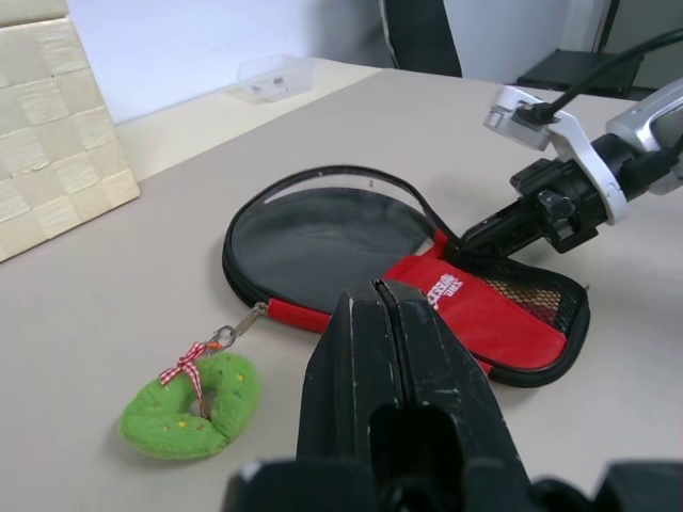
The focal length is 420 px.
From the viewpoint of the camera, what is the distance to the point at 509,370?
229 mm

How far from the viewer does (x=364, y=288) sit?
84 mm

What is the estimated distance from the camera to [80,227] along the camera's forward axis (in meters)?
0.41

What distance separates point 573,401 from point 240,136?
0.49m

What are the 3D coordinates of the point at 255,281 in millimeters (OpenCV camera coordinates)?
(-62, 17, 300)

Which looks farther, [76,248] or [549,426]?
[76,248]

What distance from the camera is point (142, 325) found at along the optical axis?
289 mm

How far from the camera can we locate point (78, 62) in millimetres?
374

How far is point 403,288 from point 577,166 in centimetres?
22.6

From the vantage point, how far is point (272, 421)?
225mm

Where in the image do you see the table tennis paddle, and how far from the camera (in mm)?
(319, 229), 353 mm

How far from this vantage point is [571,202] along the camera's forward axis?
0.26 metres

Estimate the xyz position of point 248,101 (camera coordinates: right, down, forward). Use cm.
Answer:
(-15.5, -25.6, 68.8)

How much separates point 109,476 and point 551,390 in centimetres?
23.3

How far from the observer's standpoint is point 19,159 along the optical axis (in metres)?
0.36

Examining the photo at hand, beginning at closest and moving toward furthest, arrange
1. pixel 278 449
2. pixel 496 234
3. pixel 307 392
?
pixel 307 392, pixel 278 449, pixel 496 234

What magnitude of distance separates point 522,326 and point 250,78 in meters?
0.71

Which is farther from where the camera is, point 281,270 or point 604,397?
point 281,270
